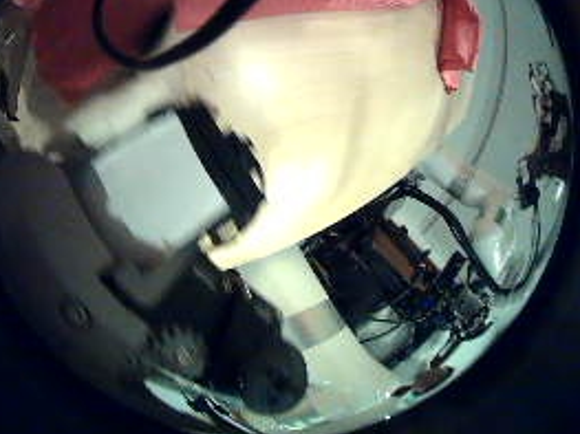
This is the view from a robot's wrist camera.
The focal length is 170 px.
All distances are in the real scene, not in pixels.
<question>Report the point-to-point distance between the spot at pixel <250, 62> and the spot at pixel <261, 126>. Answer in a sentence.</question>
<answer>The 3D distance between the spot at pixel <250, 62> and the spot at pixel <261, 126> comes to 3.3 cm.</answer>
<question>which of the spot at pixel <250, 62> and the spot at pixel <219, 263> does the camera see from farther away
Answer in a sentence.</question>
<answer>Depth comparison of the spot at pixel <250, 62> and the spot at pixel <219, 263>: the farther is the spot at pixel <219, 263>.</answer>
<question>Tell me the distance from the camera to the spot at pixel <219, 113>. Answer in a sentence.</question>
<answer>From the look of it, the spot at pixel <219, 113> is 5.9 cm from the camera.</answer>
